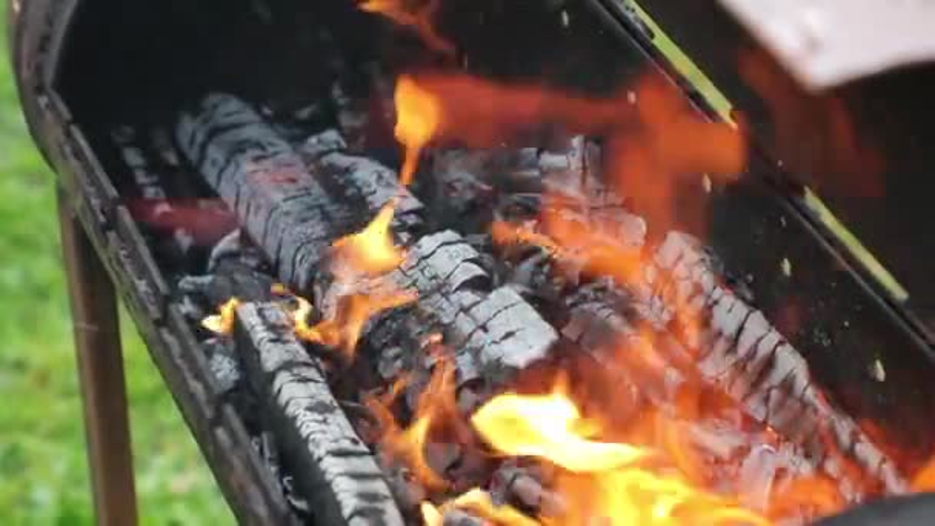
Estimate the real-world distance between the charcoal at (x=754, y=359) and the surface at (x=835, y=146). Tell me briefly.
Approximately 0.24m.
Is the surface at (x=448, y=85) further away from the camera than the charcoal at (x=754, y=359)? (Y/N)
Y
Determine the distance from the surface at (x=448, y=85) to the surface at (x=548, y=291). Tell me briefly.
About 0.22m.
